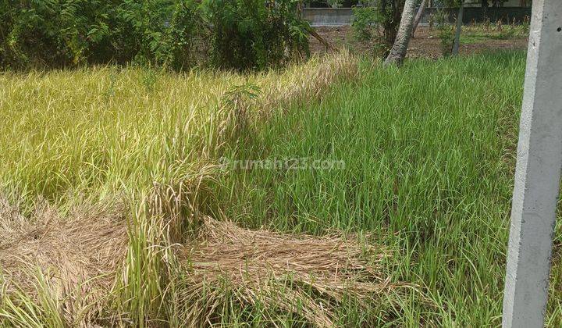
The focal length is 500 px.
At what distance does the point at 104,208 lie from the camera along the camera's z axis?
2.47 meters

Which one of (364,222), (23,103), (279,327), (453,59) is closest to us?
(279,327)

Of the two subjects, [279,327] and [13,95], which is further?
[13,95]

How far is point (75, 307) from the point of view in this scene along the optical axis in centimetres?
174

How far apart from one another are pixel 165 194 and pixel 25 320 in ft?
2.43

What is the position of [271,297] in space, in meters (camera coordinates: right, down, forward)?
(-0.03, 0.47, 1.79)

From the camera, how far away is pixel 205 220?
7.86ft

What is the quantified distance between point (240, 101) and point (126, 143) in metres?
0.81

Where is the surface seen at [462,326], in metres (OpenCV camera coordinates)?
(0.59, 0.53, 1.64)

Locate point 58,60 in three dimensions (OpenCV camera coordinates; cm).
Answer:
(-309, -144, 701)

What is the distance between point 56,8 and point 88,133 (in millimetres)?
4189

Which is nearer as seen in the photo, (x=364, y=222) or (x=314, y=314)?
(x=314, y=314)

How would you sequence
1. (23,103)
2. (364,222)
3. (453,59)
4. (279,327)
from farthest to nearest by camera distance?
1. (453,59)
2. (23,103)
3. (364,222)
4. (279,327)

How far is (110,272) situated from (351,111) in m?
2.25

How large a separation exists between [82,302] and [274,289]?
26.5 inches

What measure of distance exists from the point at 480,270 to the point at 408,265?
27cm

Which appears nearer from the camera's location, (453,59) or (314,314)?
(314,314)

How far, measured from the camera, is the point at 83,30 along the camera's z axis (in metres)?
6.72

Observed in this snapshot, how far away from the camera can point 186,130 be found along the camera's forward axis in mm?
2842

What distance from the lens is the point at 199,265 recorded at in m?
1.99

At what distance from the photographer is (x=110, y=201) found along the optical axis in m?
2.49

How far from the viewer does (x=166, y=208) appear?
2.16 meters

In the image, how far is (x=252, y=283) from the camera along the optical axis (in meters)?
1.87
